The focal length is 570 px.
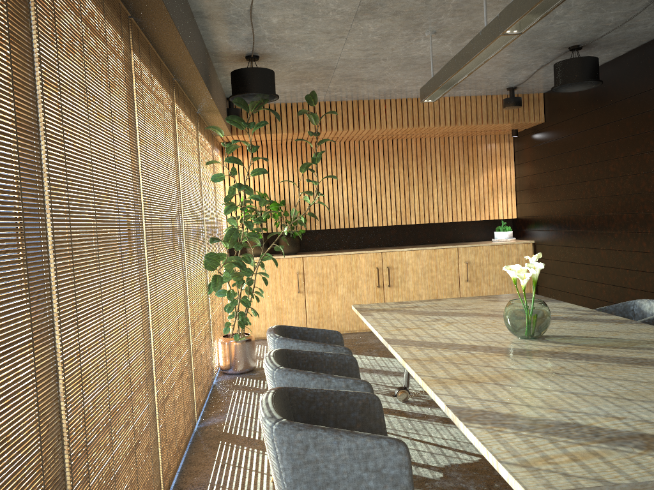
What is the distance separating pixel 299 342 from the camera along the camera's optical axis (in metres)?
4.16

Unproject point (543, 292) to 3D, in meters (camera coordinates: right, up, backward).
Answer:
(3.38, -0.74, -8.83)

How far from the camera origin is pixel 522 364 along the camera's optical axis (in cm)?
305

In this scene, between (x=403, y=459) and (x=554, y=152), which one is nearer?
(x=403, y=459)

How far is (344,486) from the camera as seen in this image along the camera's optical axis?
2379 millimetres

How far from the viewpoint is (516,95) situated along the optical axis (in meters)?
8.41

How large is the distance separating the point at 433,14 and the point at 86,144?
347 centimetres

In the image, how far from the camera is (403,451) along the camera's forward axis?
2353 millimetres

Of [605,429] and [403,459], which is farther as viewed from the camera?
[403,459]

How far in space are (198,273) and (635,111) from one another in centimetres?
512

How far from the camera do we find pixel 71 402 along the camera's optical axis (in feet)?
7.05

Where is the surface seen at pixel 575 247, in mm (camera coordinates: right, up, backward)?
(3425, -40, -7797)

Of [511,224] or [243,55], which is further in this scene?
[511,224]

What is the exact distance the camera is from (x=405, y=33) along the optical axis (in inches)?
211

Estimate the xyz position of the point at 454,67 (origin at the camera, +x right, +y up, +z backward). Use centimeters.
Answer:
(102, 142, -453)

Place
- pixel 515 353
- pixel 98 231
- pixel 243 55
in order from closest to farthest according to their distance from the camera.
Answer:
1. pixel 98 231
2. pixel 515 353
3. pixel 243 55

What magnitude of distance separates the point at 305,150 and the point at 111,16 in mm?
6326

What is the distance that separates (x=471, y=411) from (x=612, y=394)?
25.8 inches

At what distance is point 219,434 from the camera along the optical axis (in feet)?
15.9

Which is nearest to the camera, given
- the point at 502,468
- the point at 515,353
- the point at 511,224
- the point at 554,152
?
the point at 502,468

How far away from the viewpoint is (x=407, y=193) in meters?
9.47

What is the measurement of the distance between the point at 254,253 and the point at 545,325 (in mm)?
5840

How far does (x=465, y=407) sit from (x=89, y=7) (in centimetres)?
250
